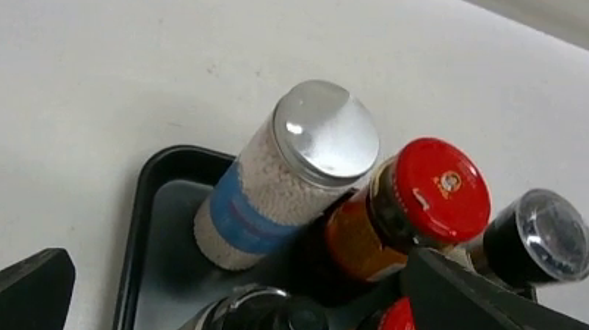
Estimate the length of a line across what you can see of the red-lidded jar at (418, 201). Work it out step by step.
Physical span ≈ 11.1 cm
Endpoints: (325, 248), (479, 171)
Span in pixels = √((479 − 325)² + (248 − 171)²) = 172 px
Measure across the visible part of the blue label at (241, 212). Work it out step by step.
Physical span ≈ 5.4 cm
Endpoints: (215, 186), (276, 247)
Span in pixels = √((276 − 215)² + (247 − 186)²) = 86 px
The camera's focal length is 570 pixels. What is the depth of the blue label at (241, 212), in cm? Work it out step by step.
Distance from the camera = focal length × physical span ÷ span in pixels = 570 × 5.4 ÷ 86 = 35.8 cm
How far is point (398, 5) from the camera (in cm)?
61.9
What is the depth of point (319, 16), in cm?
55.9
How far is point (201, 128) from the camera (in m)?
0.45
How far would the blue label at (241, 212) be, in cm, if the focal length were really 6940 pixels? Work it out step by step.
Distance from the camera = focal length × physical span ÷ span in pixels = 6940 × 5.4 ÷ 86 = 435.8 cm
